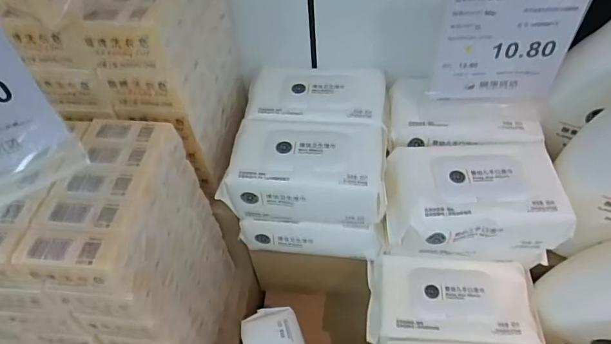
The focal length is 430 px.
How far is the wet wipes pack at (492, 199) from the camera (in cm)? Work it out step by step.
Endpoints: (385, 213), (572, 207)
Real size ≈ 22.1 cm
Apparent size = √((572 - 385)² + (213 - 207)²) = 187 px
Depth = focal length · real size / apparent size = 430 · 22.1 / 187 = 50.8 cm
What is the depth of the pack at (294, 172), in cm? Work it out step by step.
Endpoints: (223, 177), (384, 184)
Real size ≈ 19.9 cm
Apparent size = √((384 - 223)² + (184 - 177)²) = 161 px
Depth = focal length · real size / apparent size = 430 · 19.9 / 161 = 53.1 cm
